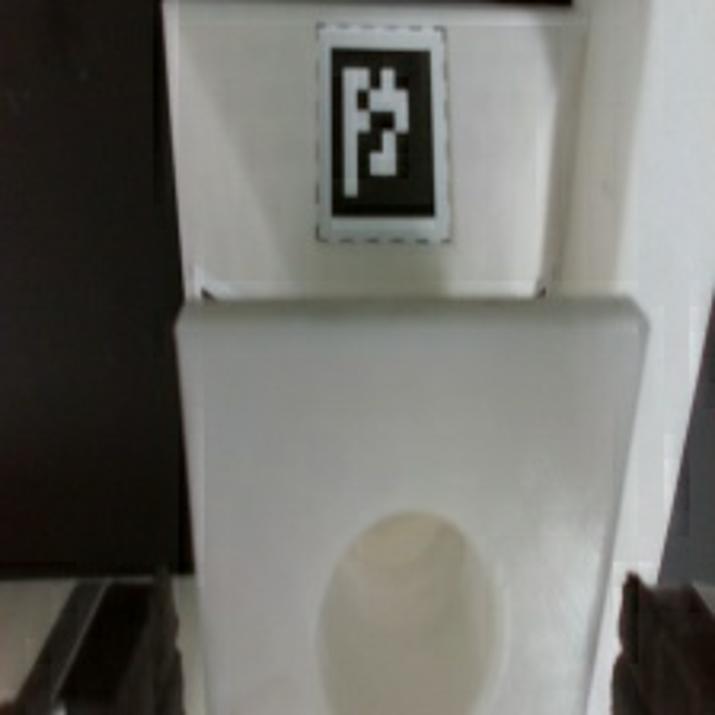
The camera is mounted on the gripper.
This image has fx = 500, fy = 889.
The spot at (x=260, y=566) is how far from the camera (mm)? 66 mm.
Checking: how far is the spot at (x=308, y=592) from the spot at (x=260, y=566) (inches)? 0.3 in.
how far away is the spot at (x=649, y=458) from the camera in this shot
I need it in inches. 4.1 in.
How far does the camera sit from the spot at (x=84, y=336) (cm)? 12.2 cm.
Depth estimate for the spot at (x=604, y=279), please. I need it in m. 0.096 m.
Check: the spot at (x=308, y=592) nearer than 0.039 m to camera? No.
